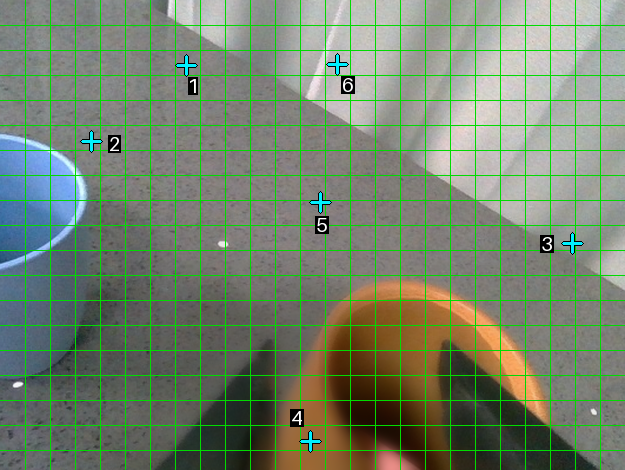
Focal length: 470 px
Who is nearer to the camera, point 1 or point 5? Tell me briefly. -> That's point 5.
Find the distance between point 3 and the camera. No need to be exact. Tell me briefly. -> Estimated at 46 centimetres.
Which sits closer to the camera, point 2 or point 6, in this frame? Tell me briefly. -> point 2
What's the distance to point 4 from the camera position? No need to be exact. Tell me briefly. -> I'd say 13 centimetres.
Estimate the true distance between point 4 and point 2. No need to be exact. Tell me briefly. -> I'd say 31 centimetres.
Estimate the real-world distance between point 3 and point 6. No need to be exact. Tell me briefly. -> They're about 29 centimetres apart.
